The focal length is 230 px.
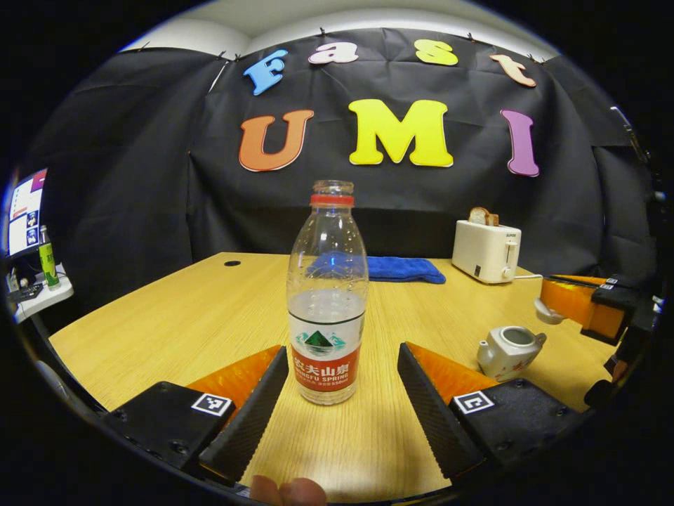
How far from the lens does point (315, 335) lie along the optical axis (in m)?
0.137

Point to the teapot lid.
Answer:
(547, 310)

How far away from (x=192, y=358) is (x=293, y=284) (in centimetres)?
19.8

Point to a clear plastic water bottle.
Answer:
(328,295)

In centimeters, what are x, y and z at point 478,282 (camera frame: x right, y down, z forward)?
(33.6, 7.8, 44.9)

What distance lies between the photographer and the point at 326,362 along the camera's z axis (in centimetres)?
14.1

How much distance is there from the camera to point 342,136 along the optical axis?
0.632 m

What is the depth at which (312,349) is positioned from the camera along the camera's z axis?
0.460 ft

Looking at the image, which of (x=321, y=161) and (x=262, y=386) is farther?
(x=321, y=161)

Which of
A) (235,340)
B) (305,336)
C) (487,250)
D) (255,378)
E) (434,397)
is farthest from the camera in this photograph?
(487,250)

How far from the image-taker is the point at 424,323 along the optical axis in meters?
0.295

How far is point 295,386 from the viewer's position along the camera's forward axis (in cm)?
18.2

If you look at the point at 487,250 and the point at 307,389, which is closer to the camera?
the point at 307,389

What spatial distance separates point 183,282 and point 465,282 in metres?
0.668

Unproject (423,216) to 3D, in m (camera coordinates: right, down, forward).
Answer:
(0.259, -0.127, 0.627)

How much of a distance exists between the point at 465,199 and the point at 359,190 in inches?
13.32

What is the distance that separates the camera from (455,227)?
0.628m

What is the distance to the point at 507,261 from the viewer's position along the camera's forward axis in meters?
0.399

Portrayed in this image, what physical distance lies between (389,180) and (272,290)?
1.578 feet
